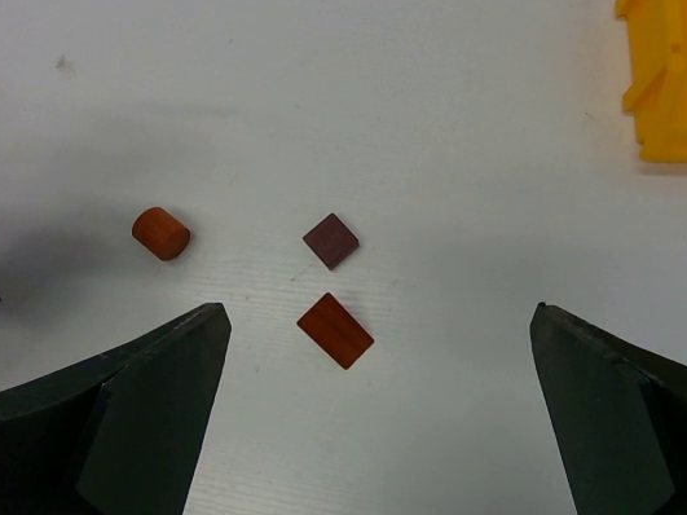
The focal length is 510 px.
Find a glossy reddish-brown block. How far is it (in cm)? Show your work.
Pixel: (333, 329)
Edges: (321, 346), (351, 316)
Apparent span = √((351 − 321)² + (346 − 316)²) = 42 px
Real span ≈ 2.8 cm
Depth = focal length × real span / apparent span = 510 × 2.8 / 42 = 34.0 cm
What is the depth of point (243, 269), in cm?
37.6
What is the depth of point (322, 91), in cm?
41.1
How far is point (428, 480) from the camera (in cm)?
33.9
